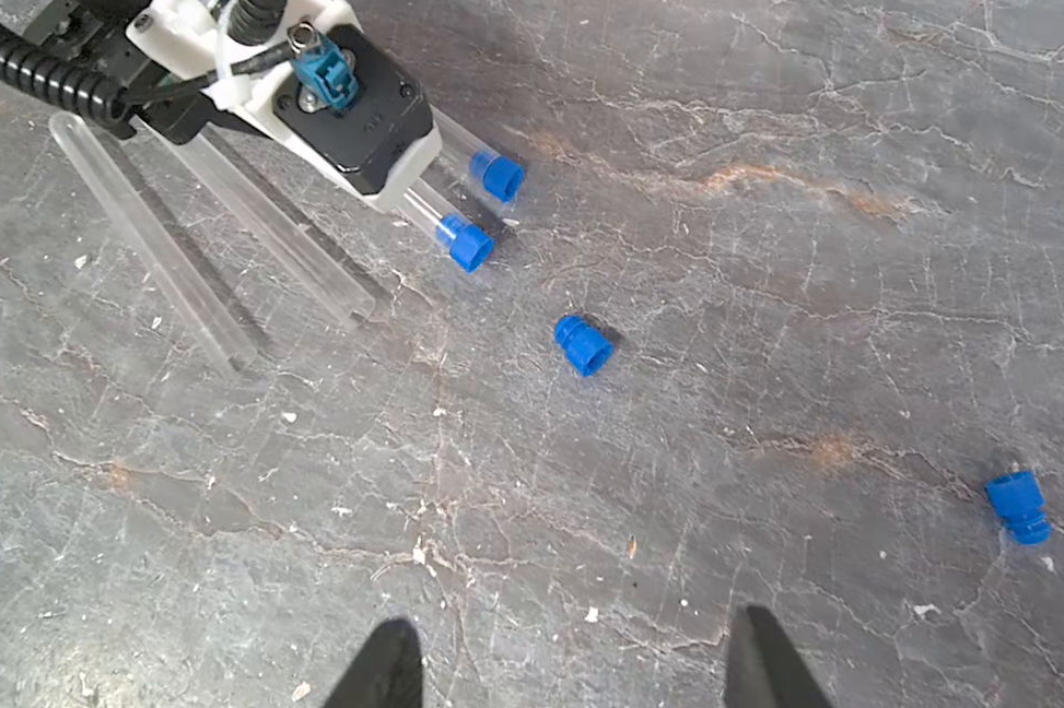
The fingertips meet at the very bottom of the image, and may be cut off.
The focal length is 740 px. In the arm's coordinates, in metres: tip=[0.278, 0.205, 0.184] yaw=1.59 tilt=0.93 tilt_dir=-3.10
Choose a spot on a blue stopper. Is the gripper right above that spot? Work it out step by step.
Blue stopper: at (584, 345)
Spot straight below the gripper: (584, 664)
Gap right in the picture ≈ 0.001 m
Gap up in the picture ≈ 0.100 m
Picture right, in the arm's axes = (cos(yaw), sin(yaw)) = (cos(1.59), sin(1.59)) = (-0.019, 1.000)
Picture up, in the arm's axes = (-sin(yaw), cos(yaw)) = (-1.000, -0.019)
Move = gap right × picture right + gap up × picture up = 0.001 × (-0.019, 1.000) + 0.100 × (-1.000, -0.019) = (-0.100, -0.001) m
Target = tip + move = (0.278, 0.205) + (-0.100, -0.001) = (0.178, 0.204) m
Distance to move = √((-0.100)² + (-0.001)²) = 0.100 m
Lined up (within 0.02 m)? 0.100 ≥ 0.02, so no
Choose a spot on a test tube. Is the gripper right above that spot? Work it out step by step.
Test tube: at (226, 345)
Spot straight below the gripper: (584, 664)
Gap right in the picture ≈ -0.143 m
Gap up in the picture ≈ 0.106 m
Picture right, in the arm's axes = (cos(yaw), sin(yaw)) = (cos(1.59), sin(1.59)) = (-0.019, 1.000)
Picture up, in the arm's axes = (-sin(yaw), cos(yaw)) = (-1.000, -0.019)
Move = gap right × picture right + gap up × picture up = -0.143 × (-0.019, 1.000) + 0.106 × (-1.000, -0.019) = (-0.103, -0.145) m
Target = tip + move = (0.278, 0.205) + (-0.103, -0.145) = (0.175, 0.060) m
Distance to move = √((-0.103)² + (-0.145)²) = 0.178 m
Lined up (within 0.02 m)? 0.178 ≥ 0.02, so no
